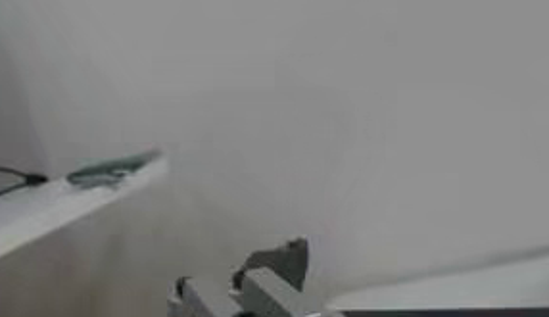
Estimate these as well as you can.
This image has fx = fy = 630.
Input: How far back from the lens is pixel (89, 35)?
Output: 0.804 meters
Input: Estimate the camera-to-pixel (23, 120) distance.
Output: 0.862 meters
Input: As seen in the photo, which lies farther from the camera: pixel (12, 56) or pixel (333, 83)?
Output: pixel (12, 56)
